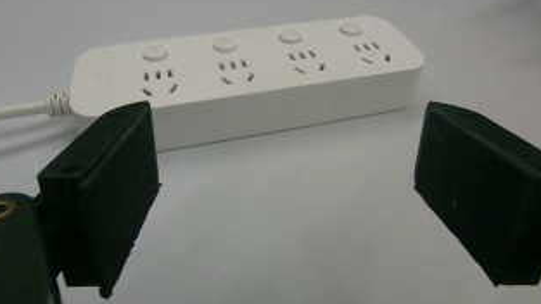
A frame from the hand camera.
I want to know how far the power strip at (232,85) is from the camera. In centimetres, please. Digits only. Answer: 20.1
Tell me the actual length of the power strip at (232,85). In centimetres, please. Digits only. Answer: 19.5
